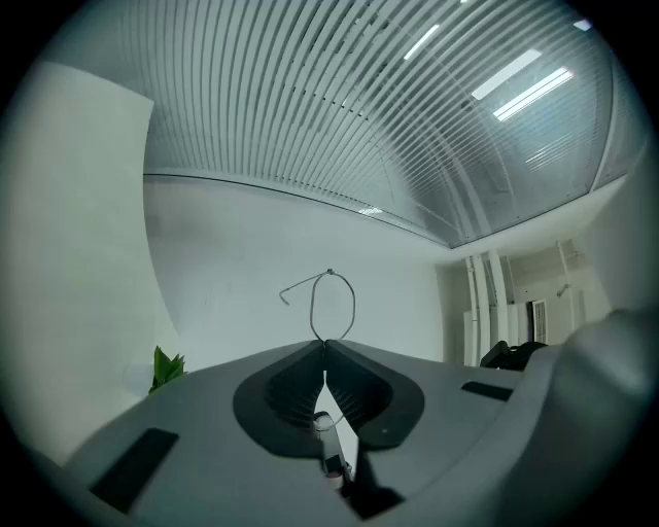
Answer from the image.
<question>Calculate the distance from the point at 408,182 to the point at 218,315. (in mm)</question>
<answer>That's roughly 878 millimetres.</answer>
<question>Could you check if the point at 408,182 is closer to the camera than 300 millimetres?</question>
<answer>No</answer>
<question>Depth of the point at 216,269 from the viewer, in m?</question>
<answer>It's 0.551 metres away.</answer>
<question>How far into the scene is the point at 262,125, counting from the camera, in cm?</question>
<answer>28.7 centimetres or so.</answer>
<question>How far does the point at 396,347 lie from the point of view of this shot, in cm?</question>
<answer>Estimated at 91.0 centimetres.</answer>
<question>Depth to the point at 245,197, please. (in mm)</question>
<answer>Roughly 508 millimetres.</answer>
